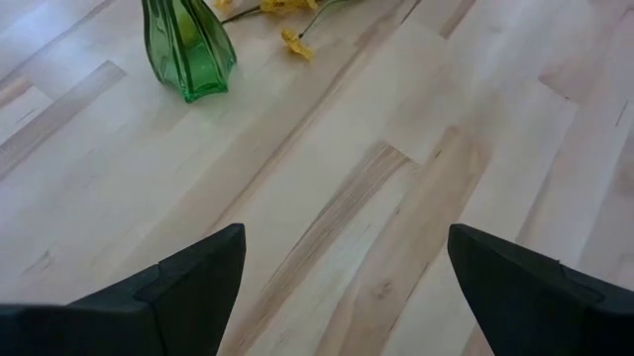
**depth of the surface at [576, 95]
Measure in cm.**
It's 28.8 cm away.

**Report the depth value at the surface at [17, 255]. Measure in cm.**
Depth: 21.1 cm.

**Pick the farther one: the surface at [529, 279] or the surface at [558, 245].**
The surface at [558, 245] is the farther one.

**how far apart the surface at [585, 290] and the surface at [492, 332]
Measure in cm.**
About 3.0 cm apart.

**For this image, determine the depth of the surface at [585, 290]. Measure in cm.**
The surface at [585, 290] sits about 6.2 cm away.

